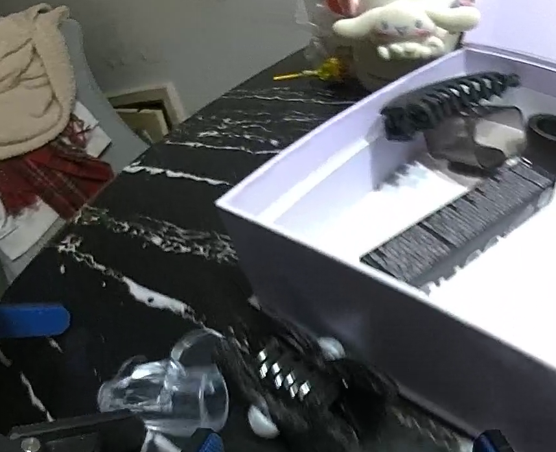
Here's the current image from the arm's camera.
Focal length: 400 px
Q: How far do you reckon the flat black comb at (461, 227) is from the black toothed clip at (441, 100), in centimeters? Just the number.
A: 7.3
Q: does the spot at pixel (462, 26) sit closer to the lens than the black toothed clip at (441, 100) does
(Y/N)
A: N
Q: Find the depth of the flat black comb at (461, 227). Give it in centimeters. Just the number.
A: 15.8
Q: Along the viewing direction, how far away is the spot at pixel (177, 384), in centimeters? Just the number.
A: 15.1
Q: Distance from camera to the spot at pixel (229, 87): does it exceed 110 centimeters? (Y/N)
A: N
